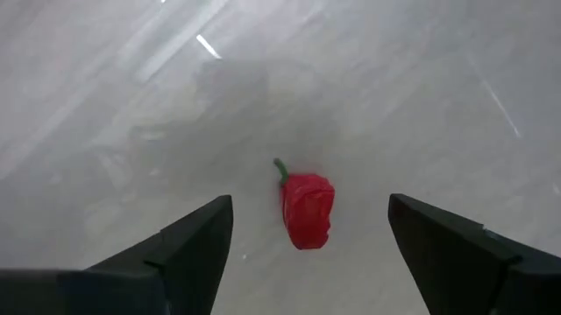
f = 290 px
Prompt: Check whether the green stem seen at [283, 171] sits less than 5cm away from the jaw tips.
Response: Yes.

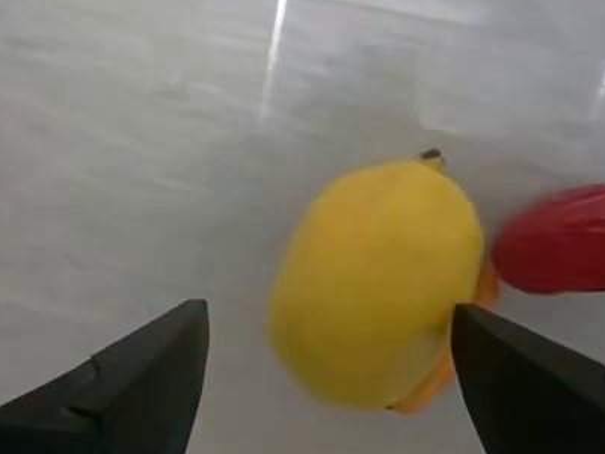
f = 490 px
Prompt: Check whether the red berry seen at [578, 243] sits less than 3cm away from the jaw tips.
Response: No.

